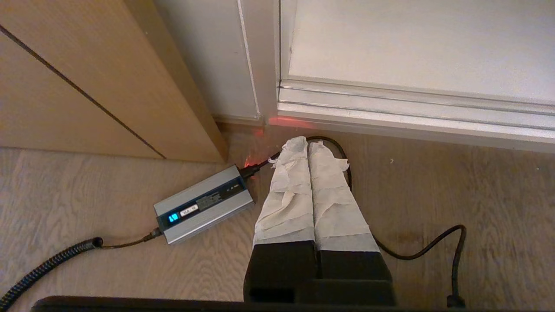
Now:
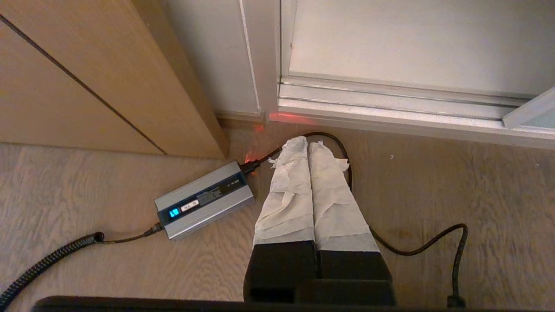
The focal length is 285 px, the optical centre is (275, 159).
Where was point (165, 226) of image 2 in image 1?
[164, 231]
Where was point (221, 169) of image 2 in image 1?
[221, 173]
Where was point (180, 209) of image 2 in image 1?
[179, 214]
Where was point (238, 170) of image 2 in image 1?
[238, 174]
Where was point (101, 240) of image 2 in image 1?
[100, 245]
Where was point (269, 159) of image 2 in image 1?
[268, 161]
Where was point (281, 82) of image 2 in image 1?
[280, 86]
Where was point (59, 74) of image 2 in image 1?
[57, 81]
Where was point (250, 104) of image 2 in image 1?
[250, 108]
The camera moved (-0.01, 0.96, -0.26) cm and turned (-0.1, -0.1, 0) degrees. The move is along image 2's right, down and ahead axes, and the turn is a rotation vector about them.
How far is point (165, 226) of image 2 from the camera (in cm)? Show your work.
Match in image 1: (164, 231)
Lens distortion: small
Without the rotation = (164, 231) rotated by (0.1, 0.1, 0) degrees = (165, 230)
Shift in y = 230 − 226 = 4 px, too small to triangulate
Depth by eye ≈ 67.2 cm
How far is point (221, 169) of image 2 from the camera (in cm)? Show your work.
Match in image 1: (221, 173)
Lens distortion: small
Without the rotation = (221, 173) rotated by (0.1, 0.1, 0) degrees = (222, 172)
Shift in y = 172 − 169 = 3 px, too small to triangulate
Depth by eye ≈ 71.2 cm
